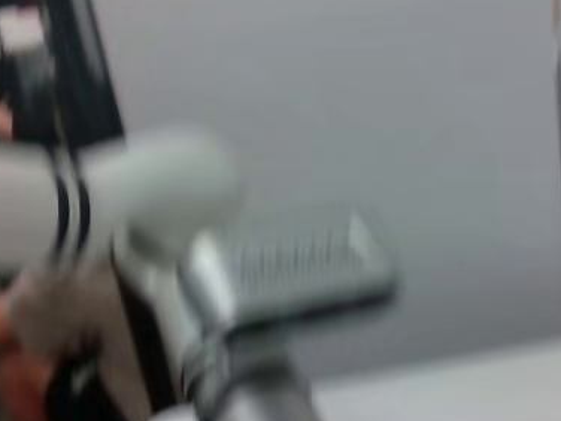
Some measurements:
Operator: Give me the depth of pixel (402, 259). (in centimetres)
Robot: 83.4 cm
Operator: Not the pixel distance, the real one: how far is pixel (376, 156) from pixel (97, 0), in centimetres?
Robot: 27.1 cm
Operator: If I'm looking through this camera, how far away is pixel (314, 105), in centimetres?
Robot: 78.4 cm
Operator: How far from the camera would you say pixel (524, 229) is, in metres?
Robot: 0.808 m
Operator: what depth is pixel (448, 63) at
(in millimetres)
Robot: 756 mm
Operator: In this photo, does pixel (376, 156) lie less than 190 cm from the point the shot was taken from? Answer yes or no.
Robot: yes
